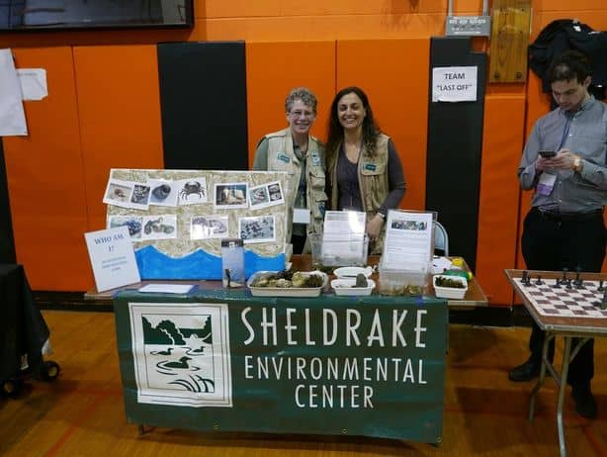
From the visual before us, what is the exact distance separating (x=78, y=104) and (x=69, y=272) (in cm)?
119

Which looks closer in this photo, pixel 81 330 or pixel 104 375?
pixel 104 375

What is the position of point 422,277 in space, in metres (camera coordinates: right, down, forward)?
(0.46, 0.19, 2.03)

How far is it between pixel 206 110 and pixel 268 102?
416mm

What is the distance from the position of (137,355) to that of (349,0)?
2.40m

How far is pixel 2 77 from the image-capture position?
3520mm

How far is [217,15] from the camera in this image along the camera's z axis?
10.9 feet

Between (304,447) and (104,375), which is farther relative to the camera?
(104,375)

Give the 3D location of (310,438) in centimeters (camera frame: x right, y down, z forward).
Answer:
(3, 90, 225)

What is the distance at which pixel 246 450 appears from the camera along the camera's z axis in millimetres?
2182

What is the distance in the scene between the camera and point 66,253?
3.76 metres

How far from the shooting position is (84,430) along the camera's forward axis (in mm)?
2348

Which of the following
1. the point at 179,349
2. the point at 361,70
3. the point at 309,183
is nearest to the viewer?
the point at 179,349

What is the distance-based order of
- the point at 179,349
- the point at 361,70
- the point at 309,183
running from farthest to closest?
the point at 361,70 > the point at 309,183 > the point at 179,349

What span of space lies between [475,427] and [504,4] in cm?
234

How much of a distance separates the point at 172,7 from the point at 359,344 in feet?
8.01

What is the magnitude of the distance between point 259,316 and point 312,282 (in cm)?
24

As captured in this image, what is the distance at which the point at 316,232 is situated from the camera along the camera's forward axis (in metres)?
2.49

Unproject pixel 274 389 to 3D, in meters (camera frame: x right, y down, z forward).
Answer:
(-0.12, 0.64, 2.09)

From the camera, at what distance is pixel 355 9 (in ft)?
10.6

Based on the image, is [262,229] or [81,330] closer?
[262,229]

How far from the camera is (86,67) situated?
3.45m

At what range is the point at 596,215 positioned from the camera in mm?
2363
